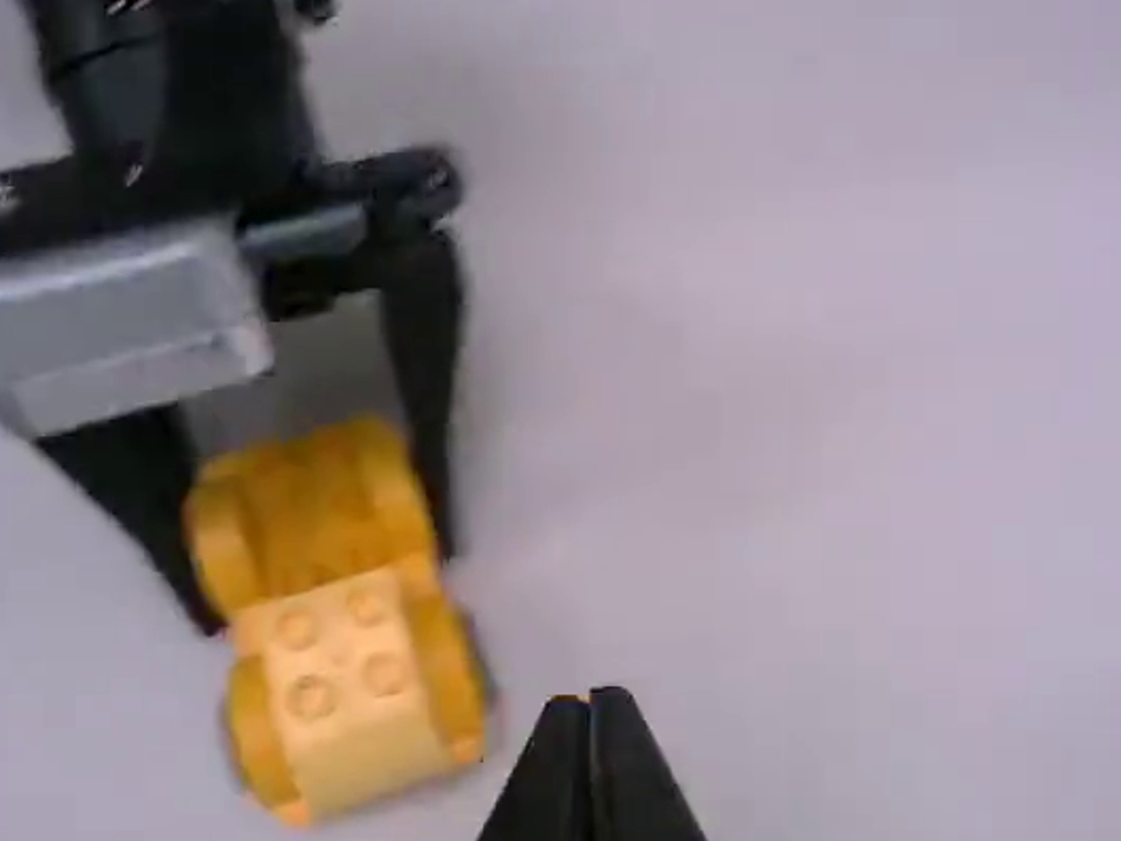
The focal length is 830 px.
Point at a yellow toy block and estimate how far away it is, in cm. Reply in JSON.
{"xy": [357, 704], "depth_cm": 18.3}
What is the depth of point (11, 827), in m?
0.201
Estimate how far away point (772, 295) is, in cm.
28.2
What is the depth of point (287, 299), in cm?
18.1
